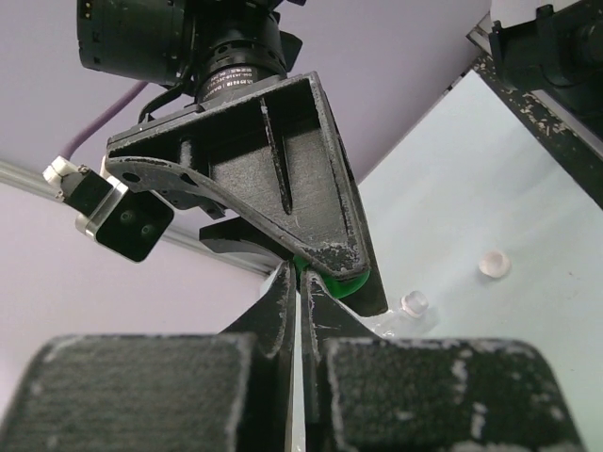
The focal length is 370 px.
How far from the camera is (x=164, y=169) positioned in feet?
0.526

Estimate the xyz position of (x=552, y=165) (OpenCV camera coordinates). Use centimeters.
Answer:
(28.6, -7.3, 42.1)

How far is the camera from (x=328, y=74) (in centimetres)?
67.4

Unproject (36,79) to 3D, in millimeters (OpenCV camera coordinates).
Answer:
(-477, -265, 648)

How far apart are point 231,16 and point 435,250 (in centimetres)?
40.6

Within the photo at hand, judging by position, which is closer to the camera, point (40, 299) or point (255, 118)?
point (255, 118)

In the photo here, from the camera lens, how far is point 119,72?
214 millimetres

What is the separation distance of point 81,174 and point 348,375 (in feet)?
0.733

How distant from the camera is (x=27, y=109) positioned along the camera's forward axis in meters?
0.684

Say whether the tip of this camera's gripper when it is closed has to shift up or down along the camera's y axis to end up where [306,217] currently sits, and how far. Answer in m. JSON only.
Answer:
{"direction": "up", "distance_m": 0.022}

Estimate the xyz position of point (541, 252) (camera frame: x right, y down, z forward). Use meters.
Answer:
(0.254, 0.026, 0.393)

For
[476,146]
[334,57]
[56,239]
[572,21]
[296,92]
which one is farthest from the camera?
[56,239]

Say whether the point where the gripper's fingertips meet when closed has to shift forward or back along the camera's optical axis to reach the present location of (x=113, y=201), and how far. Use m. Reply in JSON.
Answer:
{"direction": "forward", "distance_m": 0.062}

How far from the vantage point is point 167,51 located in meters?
0.208

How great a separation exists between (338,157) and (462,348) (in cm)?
11.7

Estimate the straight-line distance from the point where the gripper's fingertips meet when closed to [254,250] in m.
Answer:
0.078

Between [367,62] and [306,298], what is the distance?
2.135 ft

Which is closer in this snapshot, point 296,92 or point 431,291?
point 296,92

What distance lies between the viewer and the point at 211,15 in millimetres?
231

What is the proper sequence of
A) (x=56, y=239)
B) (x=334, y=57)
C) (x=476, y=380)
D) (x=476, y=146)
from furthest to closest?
(x=56, y=239)
(x=334, y=57)
(x=476, y=146)
(x=476, y=380)

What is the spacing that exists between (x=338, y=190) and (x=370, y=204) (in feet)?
1.869

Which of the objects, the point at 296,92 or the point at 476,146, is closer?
the point at 296,92

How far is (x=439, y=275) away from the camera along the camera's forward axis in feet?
1.628

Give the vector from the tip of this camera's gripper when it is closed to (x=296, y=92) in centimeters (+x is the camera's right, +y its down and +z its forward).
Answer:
(-0.2, -7.4, 0.3)

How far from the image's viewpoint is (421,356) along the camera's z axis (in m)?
0.034

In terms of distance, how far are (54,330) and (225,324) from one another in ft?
1.131

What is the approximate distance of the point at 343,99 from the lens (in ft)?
2.319
